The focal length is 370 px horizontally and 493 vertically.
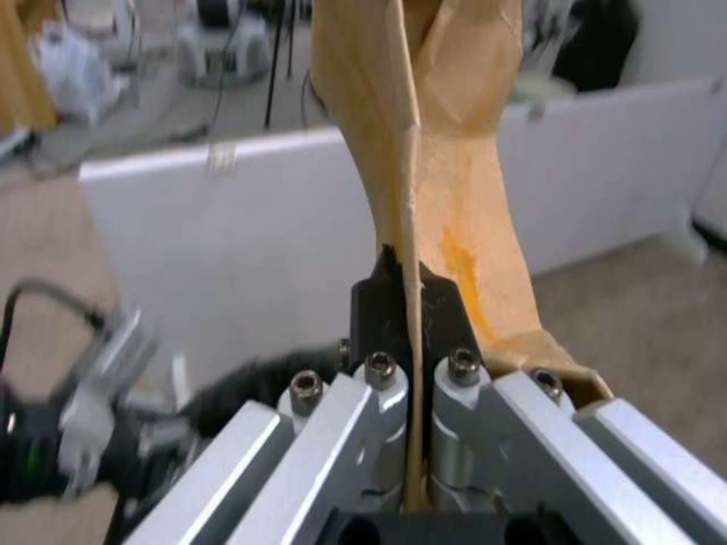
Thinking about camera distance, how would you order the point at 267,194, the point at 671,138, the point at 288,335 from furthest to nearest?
the point at 671,138, the point at 288,335, the point at 267,194

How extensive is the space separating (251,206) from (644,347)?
1024 mm

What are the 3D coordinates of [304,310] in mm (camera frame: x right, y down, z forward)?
(-137, 61, 823)

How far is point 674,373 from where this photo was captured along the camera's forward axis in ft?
3.013

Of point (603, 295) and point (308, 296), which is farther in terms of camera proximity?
point (603, 295)

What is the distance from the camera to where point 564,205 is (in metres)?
1.000

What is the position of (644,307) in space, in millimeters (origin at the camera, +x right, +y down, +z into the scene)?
(816, 73, 1070)

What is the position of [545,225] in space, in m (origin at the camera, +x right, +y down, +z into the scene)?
(0.493, -0.100, 1.006)

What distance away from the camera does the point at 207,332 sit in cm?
75.0

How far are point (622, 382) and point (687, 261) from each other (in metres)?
0.600

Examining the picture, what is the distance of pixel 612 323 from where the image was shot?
1023 mm

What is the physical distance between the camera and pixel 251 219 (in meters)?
0.670

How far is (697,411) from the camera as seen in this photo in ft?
2.785

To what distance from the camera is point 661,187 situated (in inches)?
45.07

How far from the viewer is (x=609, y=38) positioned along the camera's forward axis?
54.06 inches

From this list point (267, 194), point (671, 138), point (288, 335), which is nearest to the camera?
point (267, 194)

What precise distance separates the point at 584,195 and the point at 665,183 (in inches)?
14.18

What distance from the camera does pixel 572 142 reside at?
909 millimetres

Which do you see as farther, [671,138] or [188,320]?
[671,138]

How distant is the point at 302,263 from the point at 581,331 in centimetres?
76.9

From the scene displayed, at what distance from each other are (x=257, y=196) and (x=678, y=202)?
53.66 inches

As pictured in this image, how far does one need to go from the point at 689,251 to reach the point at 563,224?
58.3 centimetres

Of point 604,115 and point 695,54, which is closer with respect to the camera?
point 604,115
